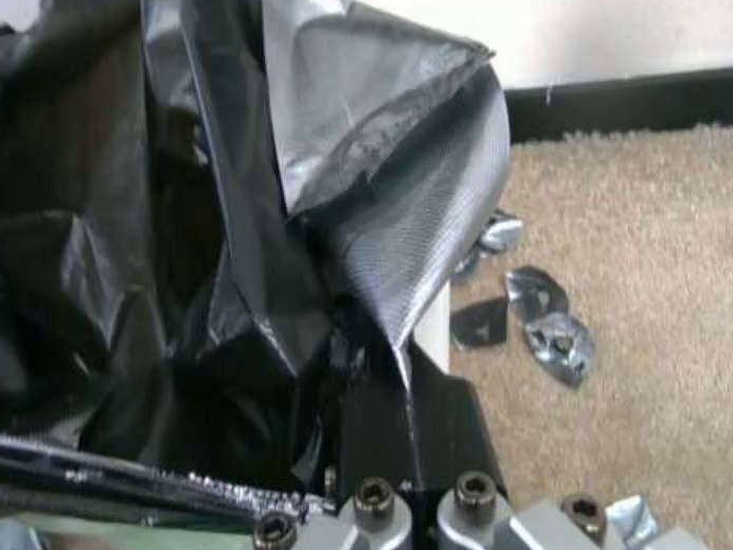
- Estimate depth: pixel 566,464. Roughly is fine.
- Pixel 566,464 sits about 402 mm away.
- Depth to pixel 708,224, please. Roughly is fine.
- About 494 mm.
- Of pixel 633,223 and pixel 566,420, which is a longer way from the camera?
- Pixel 633,223 is more distant.
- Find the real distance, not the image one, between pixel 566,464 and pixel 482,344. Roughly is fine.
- That's roughly 111 mm.
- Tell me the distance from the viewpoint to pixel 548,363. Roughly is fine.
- Looks like 449 mm.
